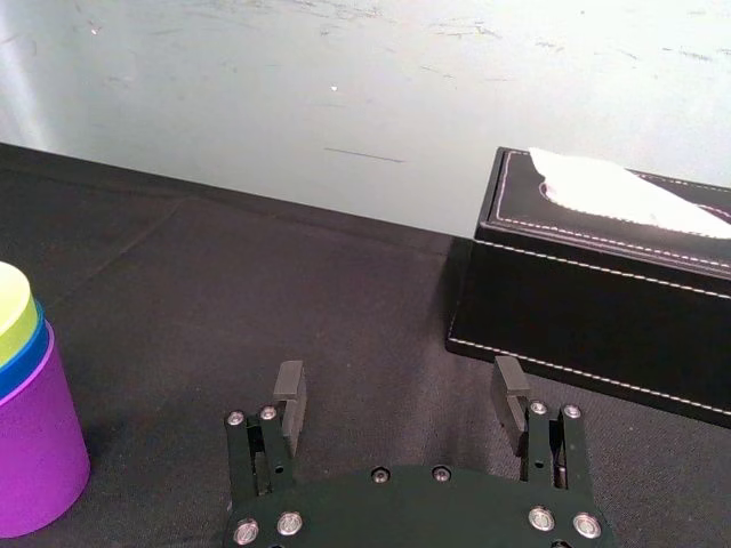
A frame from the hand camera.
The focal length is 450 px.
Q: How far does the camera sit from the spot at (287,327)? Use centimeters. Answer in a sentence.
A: I'd say 29.8 cm.
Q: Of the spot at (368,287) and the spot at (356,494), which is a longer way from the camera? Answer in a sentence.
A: The spot at (368,287) lies farther out.
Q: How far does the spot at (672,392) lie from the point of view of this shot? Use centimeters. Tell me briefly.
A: About 25.6 cm from the camera.
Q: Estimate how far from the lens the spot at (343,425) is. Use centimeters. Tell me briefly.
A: About 24.1 cm from the camera.
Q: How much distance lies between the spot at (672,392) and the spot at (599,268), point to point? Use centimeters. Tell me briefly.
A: approx 9.5 cm
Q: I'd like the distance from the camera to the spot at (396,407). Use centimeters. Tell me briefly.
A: Estimated at 25.3 cm.
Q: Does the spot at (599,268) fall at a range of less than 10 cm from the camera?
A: no
